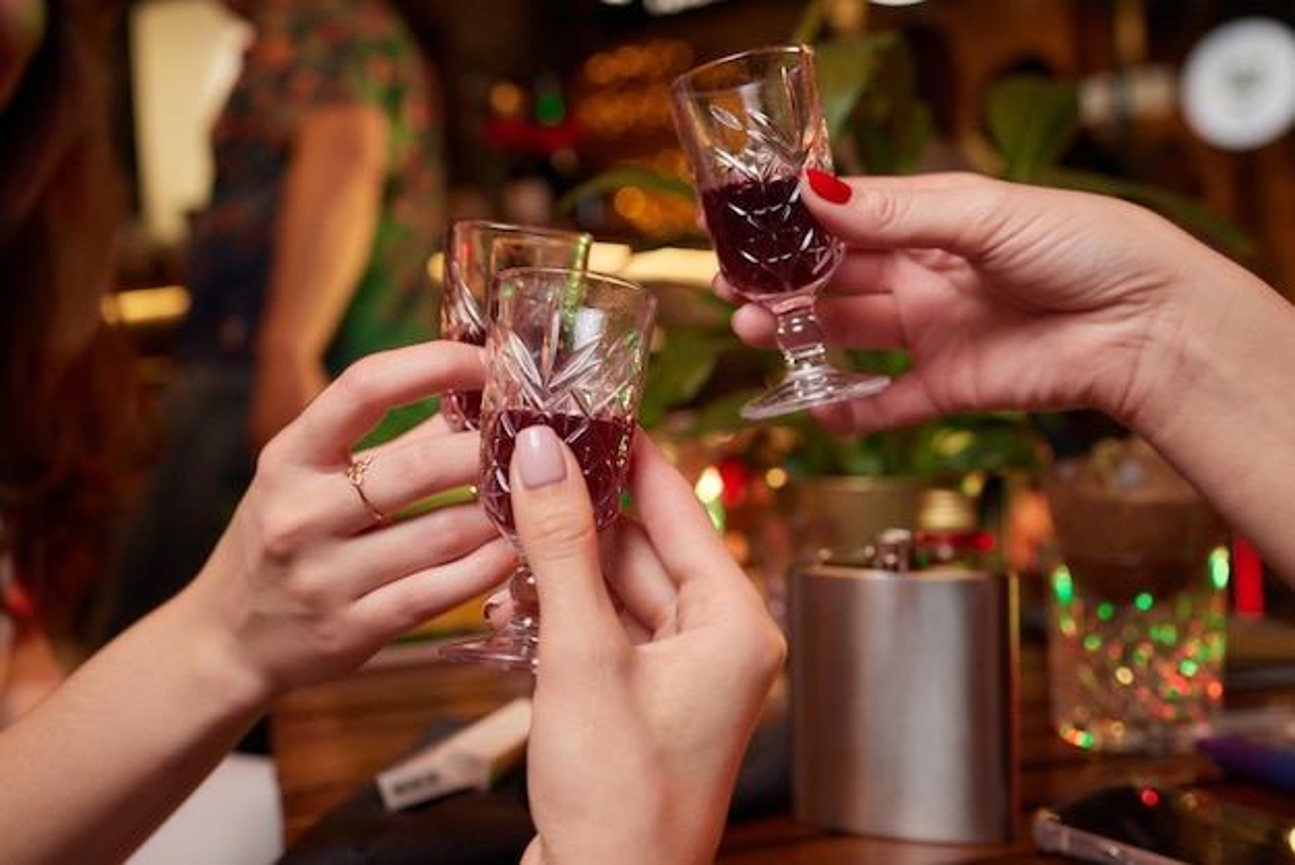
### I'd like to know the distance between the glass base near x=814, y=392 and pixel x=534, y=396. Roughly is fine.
~120 mm

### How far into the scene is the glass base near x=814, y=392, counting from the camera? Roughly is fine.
~632 mm

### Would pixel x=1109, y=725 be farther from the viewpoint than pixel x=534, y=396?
yes

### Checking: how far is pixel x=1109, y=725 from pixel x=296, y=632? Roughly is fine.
~291 mm

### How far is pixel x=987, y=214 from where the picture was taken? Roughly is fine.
~594 mm

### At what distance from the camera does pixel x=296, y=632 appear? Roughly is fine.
~578 mm

